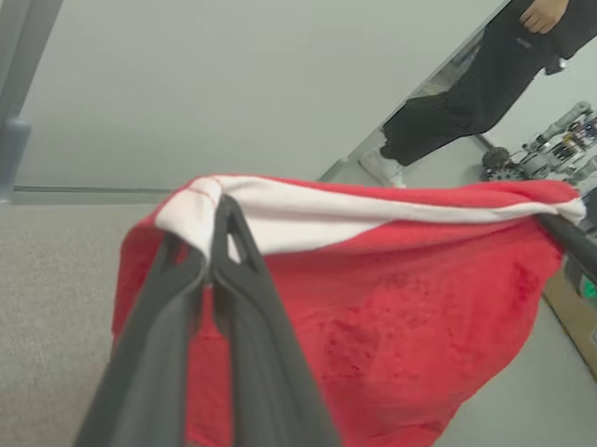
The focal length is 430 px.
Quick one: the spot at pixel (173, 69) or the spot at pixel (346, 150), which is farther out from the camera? The spot at pixel (346, 150)
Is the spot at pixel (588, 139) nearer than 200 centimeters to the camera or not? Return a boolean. False
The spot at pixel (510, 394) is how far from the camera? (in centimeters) 165 centimeters
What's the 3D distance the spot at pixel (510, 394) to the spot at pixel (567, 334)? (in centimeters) 92 centimeters
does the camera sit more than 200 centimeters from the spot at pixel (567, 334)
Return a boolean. True
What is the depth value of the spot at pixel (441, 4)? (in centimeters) 97 centimeters
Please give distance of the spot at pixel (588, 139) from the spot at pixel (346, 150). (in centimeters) 295 centimeters
